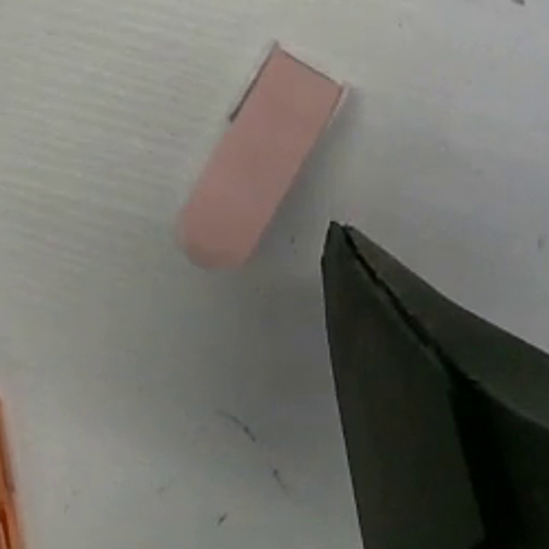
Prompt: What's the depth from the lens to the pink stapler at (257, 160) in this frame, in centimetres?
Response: 23.4 centimetres.

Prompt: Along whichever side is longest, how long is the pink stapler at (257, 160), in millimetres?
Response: 63 millimetres.

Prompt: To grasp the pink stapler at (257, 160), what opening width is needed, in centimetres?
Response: 2.3 centimetres.

